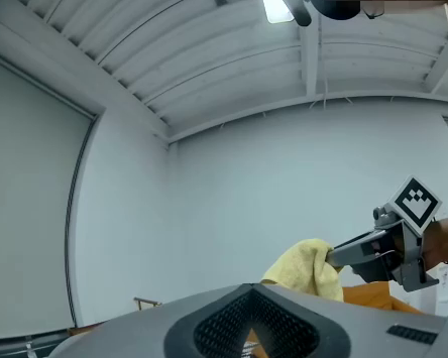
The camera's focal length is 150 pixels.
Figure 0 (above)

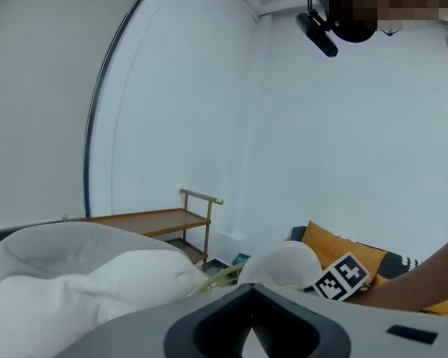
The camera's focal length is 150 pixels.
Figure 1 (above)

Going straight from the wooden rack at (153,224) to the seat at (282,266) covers 0.6 metres.
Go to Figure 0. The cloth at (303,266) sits 0.2 metres from the camera.
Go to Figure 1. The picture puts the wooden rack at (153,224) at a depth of 0.7 metres.
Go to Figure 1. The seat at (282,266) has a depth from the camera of 0.3 metres.
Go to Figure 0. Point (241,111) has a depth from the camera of 1.7 metres.
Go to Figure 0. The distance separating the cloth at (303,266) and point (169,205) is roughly 2.0 metres.
